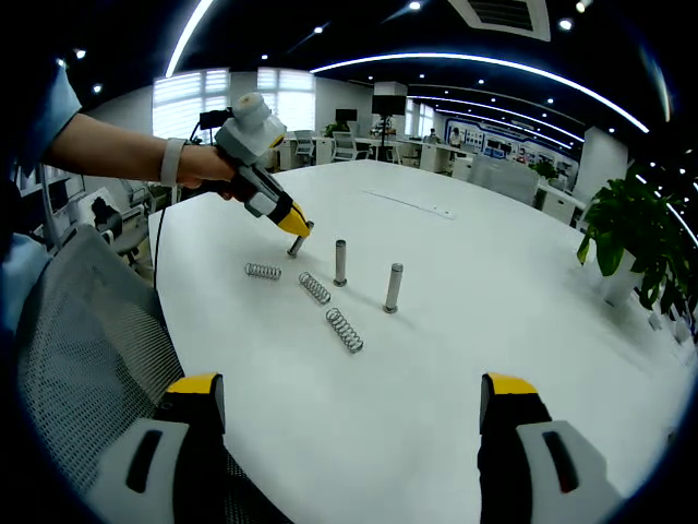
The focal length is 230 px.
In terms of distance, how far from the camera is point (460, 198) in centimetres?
69.7

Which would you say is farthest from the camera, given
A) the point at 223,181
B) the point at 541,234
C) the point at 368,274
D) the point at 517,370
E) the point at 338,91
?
the point at 338,91

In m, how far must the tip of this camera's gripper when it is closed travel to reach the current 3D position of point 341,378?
0.073

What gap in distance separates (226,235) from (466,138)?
7.493m

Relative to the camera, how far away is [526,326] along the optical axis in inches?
9.25

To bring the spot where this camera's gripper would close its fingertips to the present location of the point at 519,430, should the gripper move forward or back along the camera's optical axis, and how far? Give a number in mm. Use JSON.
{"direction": "back", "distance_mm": 82}

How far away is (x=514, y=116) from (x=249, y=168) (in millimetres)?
7715

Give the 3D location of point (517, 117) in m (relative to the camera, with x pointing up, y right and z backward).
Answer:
(4.455, 4.770, -4.286)

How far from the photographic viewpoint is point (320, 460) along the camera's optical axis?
12.6 cm

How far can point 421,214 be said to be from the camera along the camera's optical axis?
530mm

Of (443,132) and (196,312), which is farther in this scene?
(443,132)

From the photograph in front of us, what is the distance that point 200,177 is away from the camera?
21.0cm

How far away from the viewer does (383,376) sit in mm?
192

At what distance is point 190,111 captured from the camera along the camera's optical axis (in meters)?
2.694

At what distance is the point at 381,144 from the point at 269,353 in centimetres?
382.5

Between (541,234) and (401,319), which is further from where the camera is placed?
(541,234)

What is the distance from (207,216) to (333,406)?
1.777 ft

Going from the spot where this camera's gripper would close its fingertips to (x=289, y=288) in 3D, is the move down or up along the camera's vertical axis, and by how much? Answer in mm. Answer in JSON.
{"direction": "up", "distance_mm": 39}

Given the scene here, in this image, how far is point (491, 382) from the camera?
74 millimetres

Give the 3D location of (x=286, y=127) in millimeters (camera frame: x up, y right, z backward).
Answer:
(178, -83, -238)

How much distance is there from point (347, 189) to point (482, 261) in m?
0.461

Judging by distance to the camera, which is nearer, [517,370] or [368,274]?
[517,370]

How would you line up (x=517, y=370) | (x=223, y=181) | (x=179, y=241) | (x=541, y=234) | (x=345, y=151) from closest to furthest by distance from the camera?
(x=517, y=370) < (x=223, y=181) < (x=179, y=241) < (x=541, y=234) < (x=345, y=151)

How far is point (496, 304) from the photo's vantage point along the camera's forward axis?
0.897 ft

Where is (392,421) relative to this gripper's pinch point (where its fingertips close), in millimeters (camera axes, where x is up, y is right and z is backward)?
(-59, 27, -29)

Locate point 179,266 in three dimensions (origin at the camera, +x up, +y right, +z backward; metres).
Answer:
(0.006, -0.295, -0.311)

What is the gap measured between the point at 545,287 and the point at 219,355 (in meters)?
0.494
